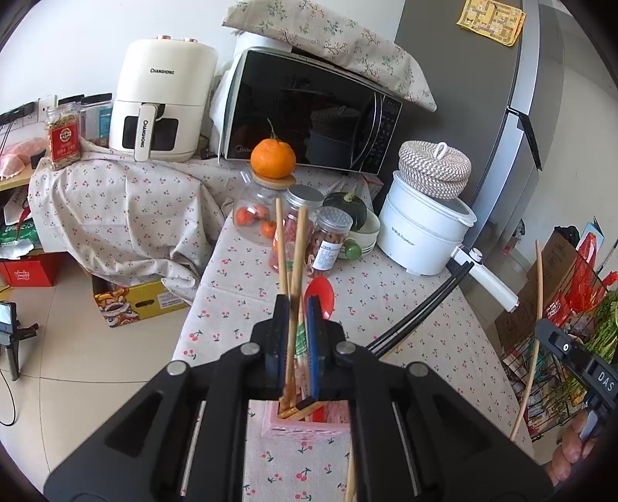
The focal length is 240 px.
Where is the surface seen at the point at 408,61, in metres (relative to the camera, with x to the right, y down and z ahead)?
(0.288, -0.479, 0.439)

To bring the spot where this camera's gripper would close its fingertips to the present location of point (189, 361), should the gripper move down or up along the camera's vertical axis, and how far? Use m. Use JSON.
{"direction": "down", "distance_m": 0.108}

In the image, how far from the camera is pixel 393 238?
0.500 meters

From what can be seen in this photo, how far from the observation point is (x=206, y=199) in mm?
507

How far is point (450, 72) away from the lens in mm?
504

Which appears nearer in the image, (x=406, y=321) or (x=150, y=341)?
(x=406, y=321)

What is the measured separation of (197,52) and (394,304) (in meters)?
0.654

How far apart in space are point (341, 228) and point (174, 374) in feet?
1.079

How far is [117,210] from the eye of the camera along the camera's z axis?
400mm

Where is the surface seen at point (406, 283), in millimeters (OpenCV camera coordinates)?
(238, 90, 479)

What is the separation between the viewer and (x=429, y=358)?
1.060 feet

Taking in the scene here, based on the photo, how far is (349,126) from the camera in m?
0.541

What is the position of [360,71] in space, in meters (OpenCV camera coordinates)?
(0.142, -0.394, 0.430)

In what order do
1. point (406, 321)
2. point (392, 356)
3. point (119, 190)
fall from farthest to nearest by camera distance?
point (119, 190) → point (392, 356) → point (406, 321)

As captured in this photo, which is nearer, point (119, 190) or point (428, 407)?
point (428, 407)

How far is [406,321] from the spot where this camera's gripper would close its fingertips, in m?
0.097

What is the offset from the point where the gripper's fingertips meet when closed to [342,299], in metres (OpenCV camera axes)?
(0.075, 0.063, 0.266)

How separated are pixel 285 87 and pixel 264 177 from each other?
0.205 meters

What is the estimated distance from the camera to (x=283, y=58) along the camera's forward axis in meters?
0.368

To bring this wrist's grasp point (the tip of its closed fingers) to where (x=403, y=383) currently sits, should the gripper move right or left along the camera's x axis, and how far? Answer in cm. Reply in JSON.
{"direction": "right", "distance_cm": 3.5}

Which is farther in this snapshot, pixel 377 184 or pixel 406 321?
pixel 377 184

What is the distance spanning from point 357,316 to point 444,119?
66.9 cm

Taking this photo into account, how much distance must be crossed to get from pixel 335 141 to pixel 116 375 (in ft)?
2.688

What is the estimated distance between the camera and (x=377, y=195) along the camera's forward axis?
0.848 metres

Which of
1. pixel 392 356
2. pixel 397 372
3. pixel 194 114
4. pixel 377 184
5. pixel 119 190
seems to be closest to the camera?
pixel 397 372

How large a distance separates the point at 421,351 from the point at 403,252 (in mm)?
229

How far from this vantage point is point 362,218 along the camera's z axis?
18.83 inches
